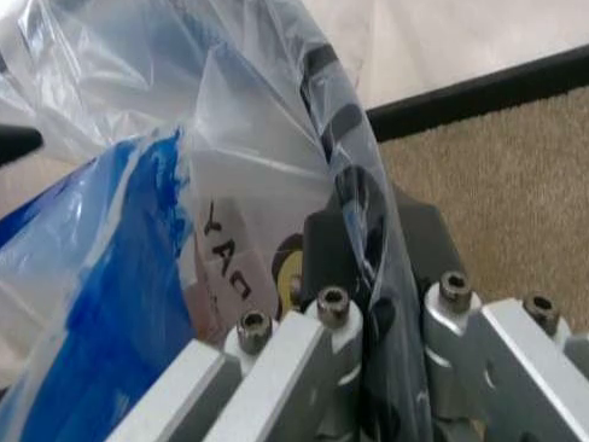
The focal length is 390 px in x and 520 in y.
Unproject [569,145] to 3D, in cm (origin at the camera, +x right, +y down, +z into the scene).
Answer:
(31.8, -6.5, 42.8)

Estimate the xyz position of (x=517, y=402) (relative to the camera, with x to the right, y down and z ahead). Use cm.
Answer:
(4.1, 2.5, 6.9)

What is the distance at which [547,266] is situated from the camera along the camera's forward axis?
0.406 metres

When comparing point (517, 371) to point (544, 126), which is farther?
point (544, 126)

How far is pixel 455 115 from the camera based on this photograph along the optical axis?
506 millimetres

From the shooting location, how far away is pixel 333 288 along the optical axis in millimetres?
93

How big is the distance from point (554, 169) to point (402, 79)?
0.643ft

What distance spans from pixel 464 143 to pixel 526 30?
0.126m

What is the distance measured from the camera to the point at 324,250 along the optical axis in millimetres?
105

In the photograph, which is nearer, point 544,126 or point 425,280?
point 425,280

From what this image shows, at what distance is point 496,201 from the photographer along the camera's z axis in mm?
457

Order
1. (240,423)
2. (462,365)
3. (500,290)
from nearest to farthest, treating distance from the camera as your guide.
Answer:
(240,423) → (462,365) → (500,290)

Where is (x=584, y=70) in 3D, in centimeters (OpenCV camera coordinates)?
(33.5, -12.9, 42.1)

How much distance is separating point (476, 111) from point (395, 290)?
0.471 m

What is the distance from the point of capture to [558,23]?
0.396 metres

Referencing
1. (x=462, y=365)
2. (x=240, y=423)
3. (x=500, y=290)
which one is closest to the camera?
(x=240, y=423)

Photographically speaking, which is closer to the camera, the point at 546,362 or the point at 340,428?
the point at 546,362

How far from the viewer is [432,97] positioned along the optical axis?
1.628ft

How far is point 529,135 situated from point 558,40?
0.087 metres

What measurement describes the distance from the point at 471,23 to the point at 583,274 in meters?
0.233

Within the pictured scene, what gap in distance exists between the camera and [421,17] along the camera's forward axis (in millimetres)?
425

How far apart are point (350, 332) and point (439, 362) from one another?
2.1 centimetres

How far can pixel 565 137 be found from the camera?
43.3 centimetres
